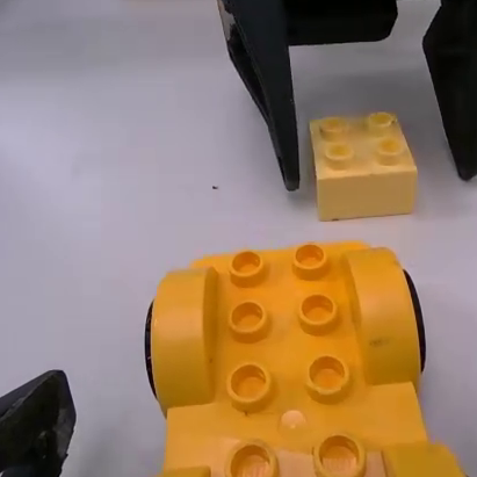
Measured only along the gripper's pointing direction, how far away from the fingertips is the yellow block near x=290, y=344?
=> Estimated 1.2 centimeters.
